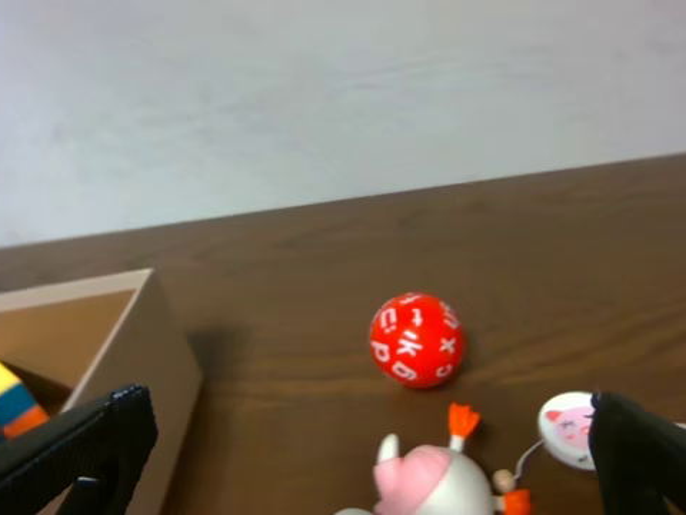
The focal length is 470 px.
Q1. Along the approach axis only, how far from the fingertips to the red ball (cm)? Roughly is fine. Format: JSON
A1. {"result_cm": 17}

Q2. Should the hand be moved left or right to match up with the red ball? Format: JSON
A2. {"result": "right"}

